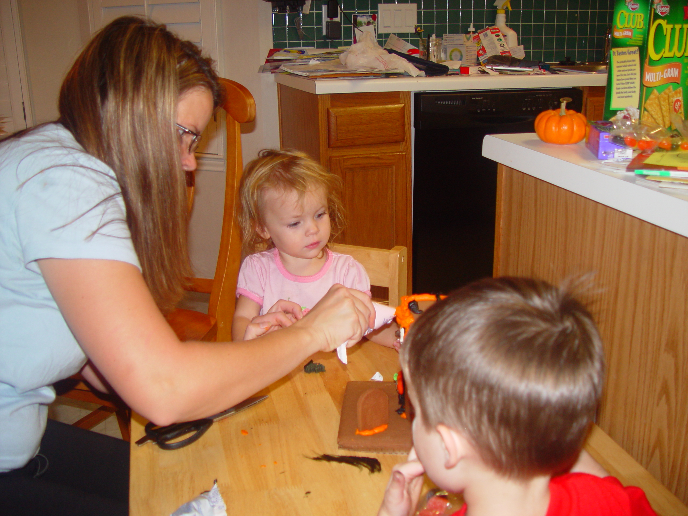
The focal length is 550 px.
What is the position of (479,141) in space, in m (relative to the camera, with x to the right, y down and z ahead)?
(0.58, -0.50, 2.36)

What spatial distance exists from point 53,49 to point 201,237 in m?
1.23

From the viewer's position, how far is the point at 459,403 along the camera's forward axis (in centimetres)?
52

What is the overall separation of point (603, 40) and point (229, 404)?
3.15 metres

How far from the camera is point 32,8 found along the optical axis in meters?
2.79

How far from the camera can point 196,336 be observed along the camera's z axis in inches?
62.3

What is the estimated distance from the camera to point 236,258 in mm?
1614

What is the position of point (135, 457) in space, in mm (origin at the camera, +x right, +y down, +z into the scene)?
(-274, 262, 717)

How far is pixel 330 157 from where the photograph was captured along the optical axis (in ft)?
7.40

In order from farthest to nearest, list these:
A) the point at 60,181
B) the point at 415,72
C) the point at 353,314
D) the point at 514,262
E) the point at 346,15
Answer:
the point at 346,15, the point at 415,72, the point at 514,262, the point at 353,314, the point at 60,181

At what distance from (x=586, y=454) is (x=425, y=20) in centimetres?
263

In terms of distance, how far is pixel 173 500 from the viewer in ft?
2.11

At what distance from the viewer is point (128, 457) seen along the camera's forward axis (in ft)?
3.40

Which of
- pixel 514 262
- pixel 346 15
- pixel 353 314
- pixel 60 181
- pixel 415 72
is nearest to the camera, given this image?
pixel 60 181

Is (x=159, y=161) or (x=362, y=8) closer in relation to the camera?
(x=159, y=161)

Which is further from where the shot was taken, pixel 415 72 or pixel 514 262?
pixel 415 72

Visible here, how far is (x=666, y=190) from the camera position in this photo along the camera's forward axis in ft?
2.39

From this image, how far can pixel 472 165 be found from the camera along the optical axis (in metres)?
2.38

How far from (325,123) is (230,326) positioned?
0.96 meters

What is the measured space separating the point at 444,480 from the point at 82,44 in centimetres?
299

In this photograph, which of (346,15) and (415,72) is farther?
(346,15)

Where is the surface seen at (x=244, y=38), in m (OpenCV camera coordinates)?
(-0.50, -1.10, 2.72)

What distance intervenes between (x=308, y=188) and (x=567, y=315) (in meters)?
0.91
